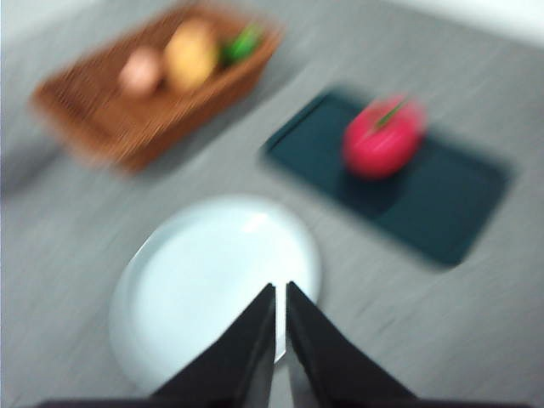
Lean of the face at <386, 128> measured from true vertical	75°
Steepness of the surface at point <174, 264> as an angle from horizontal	3°
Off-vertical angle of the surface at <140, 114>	88°
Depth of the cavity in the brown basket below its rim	63 mm
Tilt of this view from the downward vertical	37°
